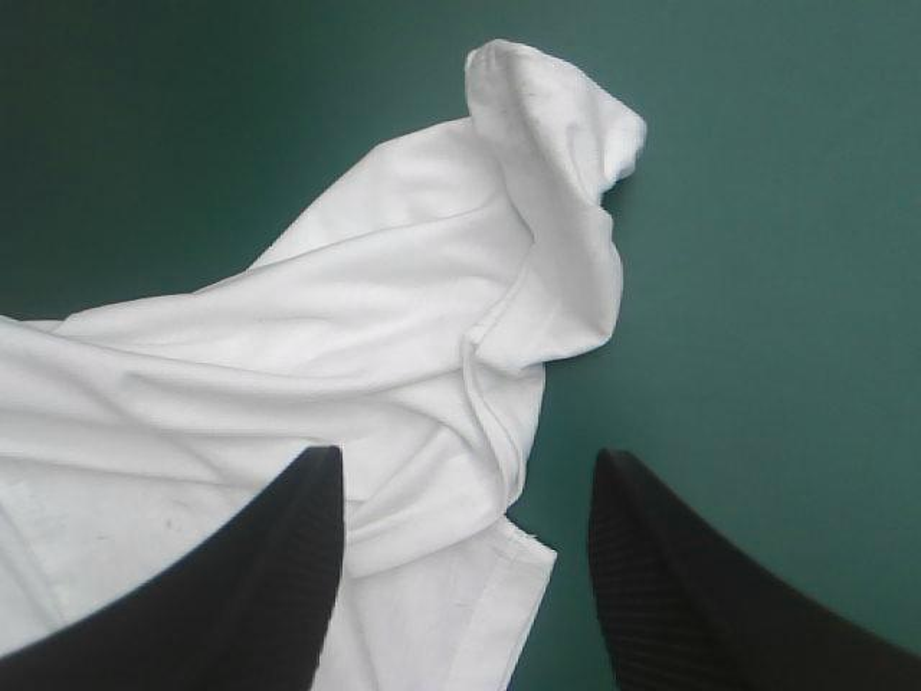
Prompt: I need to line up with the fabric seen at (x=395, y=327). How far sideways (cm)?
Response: left 3.3

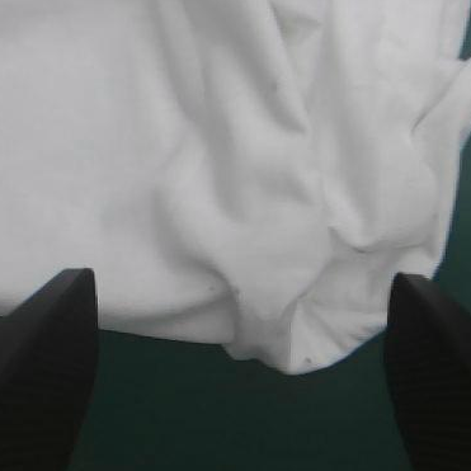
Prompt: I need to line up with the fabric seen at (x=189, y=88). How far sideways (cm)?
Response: left 2.1

